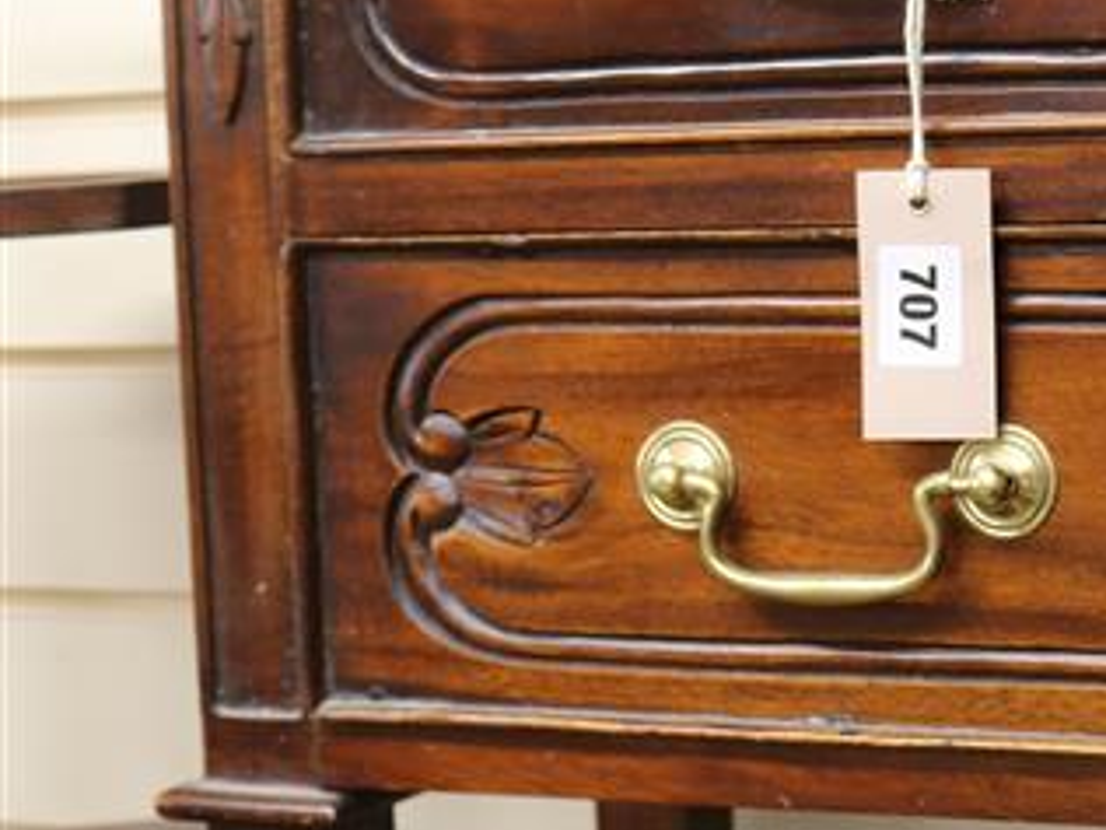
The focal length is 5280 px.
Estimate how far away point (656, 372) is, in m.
1.421
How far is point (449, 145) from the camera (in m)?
1.429
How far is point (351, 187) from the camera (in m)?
1.445
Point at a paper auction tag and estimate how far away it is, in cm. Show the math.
Position in the image: (929, 306)
Edge pixels: (925, 173), (932, 436)
Apparent size = sqrt((932 - 925)^2 + (436 - 173)^2) = 263 px
True size ≈ 6.9 cm
Distance = focal length * true size / apparent size = 5280 * 6.9 / 263 = 138.5 cm
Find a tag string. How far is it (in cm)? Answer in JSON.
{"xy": [918, 29], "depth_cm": 136.9}
